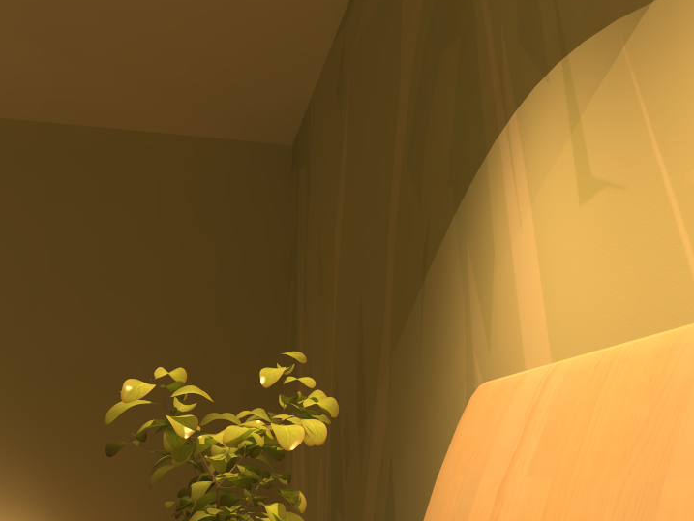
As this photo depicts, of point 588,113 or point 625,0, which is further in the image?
point 588,113

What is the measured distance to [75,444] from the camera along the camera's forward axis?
12.9ft

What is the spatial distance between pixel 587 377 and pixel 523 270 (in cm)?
42

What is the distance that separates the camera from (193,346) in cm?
413

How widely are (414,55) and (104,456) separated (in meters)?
2.59

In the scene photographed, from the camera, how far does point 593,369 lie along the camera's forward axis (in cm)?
99

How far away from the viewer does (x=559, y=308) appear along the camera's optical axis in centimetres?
126

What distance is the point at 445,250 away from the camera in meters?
1.82

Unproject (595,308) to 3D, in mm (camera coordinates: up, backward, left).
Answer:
(-65, -1146, -337)

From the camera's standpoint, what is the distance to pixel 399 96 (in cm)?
230

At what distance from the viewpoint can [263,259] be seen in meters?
4.30

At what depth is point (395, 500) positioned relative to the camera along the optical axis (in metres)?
2.09

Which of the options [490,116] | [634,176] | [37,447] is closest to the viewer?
[634,176]

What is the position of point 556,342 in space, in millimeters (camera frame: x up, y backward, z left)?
(-121, -1260, -311)

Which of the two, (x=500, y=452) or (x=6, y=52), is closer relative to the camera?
(x=500, y=452)

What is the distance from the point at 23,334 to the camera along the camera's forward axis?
3.99 m

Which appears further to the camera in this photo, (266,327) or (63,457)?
(266,327)

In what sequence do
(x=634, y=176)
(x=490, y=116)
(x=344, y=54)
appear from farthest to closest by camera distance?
1. (x=344, y=54)
2. (x=490, y=116)
3. (x=634, y=176)

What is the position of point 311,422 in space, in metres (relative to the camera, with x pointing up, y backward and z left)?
(-0.25, -1.31, 0.05)

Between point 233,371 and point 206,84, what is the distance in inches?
52.8

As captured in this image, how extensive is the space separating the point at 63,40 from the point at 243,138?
3.75 ft

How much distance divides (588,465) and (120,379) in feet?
11.2

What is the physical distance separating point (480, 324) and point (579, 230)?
16.2 inches
